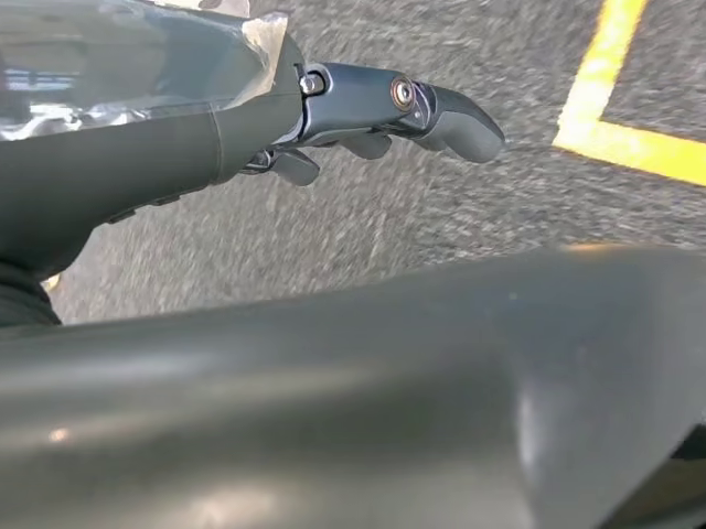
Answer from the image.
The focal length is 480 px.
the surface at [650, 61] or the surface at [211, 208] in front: the surface at [650, 61]
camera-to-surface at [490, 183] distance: 452 mm
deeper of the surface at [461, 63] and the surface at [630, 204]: the surface at [461, 63]
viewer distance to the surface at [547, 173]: 422 mm
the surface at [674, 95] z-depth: 367 mm
